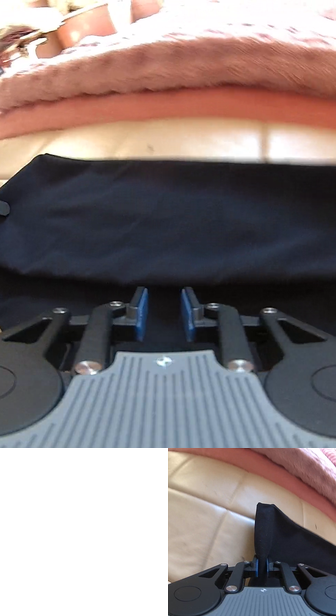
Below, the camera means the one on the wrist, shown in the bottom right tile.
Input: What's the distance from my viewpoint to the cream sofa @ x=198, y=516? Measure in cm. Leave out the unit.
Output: 18.5
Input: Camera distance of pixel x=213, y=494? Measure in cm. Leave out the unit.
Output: 21.3
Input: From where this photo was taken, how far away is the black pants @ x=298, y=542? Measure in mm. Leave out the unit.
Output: 198
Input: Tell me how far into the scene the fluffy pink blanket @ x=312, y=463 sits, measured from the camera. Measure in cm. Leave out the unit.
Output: 26.8
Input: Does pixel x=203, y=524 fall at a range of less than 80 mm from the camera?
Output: no
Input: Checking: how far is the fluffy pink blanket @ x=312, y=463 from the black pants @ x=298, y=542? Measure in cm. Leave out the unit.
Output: 29.1
